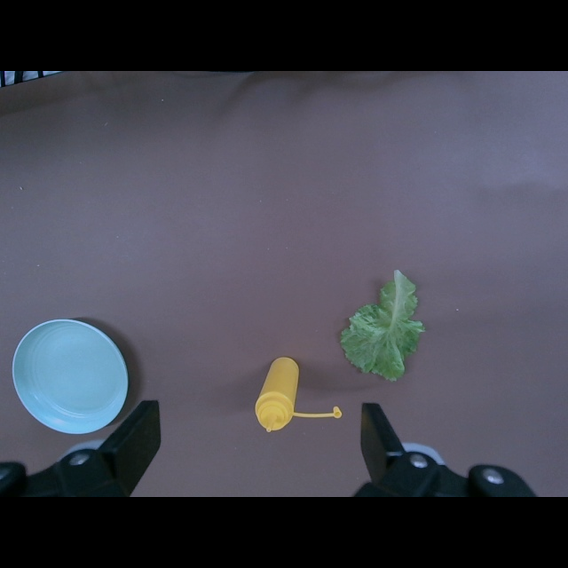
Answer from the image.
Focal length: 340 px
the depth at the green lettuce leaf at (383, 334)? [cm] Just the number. 52.1
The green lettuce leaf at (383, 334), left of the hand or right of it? right
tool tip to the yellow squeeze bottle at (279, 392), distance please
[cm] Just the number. 27.0
